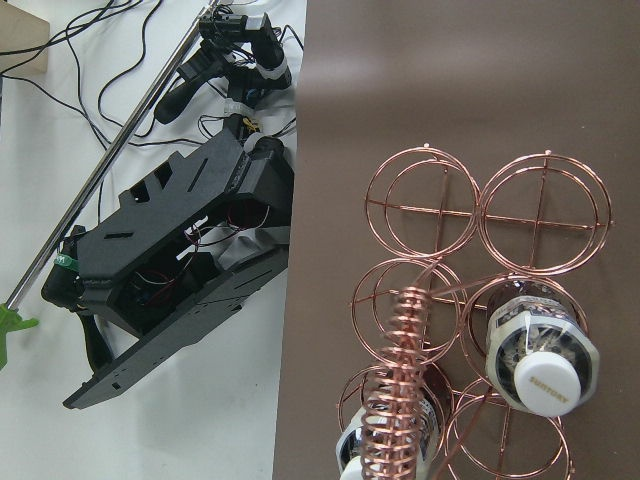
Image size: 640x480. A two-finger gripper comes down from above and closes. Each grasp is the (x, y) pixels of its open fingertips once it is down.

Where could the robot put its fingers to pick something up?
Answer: [[501, 304], [573, 423]]

